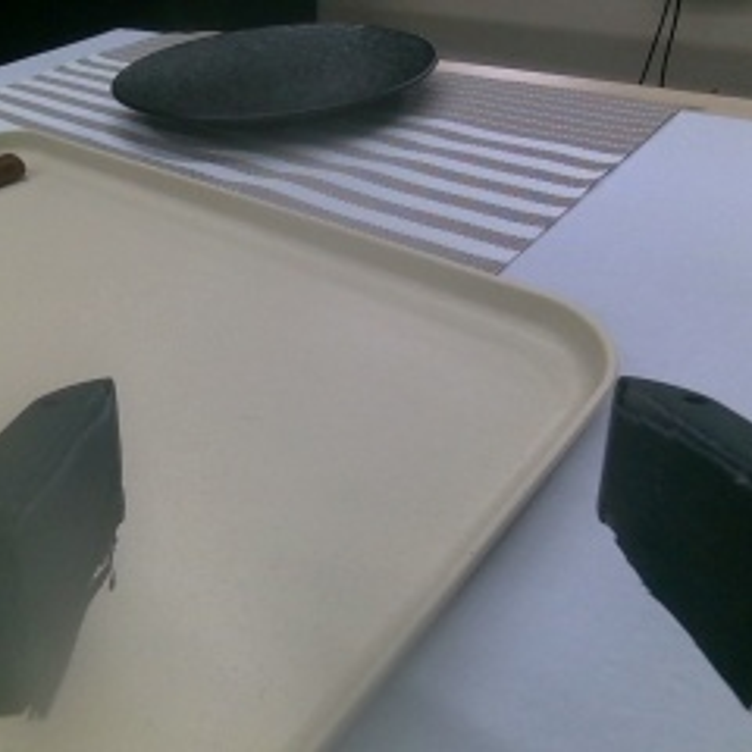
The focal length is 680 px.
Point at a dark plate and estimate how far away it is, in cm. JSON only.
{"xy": [271, 73], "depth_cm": 46.9}
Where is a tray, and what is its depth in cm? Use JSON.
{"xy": [361, 386], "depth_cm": 21.1}
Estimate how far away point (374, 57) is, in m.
0.457
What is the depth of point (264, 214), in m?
0.295
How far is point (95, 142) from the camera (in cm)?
40.9
